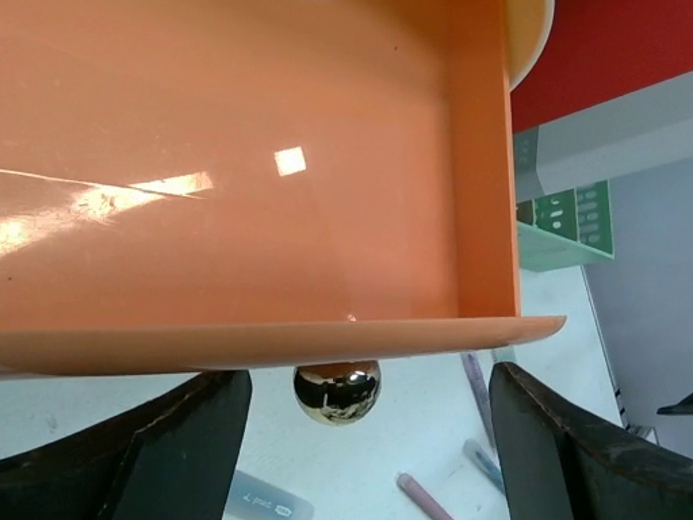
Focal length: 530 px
[INFO] the slim purple pen located at (410, 486) from gripper fingertips: 0.31 m
